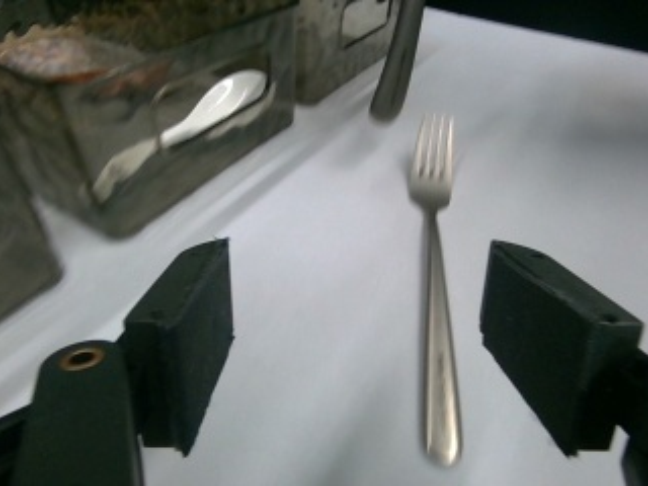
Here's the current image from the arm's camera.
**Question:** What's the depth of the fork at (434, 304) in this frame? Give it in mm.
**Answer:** approximately 187 mm

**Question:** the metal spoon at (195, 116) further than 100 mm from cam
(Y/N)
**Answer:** Y

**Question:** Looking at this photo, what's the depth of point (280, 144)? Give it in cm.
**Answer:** approximately 27.7 cm

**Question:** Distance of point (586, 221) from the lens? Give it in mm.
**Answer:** approximately 243 mm

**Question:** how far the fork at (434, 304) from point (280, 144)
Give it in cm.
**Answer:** approximately 14.6 cm

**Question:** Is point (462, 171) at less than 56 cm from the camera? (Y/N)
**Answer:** Y

